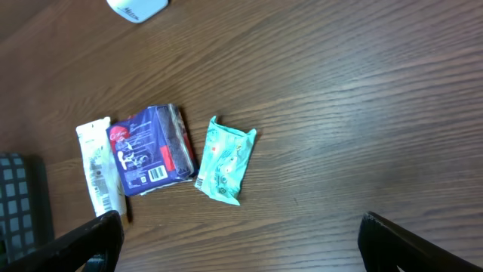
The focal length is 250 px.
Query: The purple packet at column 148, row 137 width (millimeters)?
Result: The purple packet at column 148, row 137: about 128 millimeters.
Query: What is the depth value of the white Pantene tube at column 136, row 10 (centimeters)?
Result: Somewhere near 42.1 centimeters.
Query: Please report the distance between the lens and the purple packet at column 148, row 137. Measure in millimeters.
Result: 368 millimeters, roughly.
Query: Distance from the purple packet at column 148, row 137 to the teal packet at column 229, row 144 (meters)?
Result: Looks like 0.124 meters.
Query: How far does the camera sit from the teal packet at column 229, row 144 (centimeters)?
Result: 34.8 centimeters, roughly.
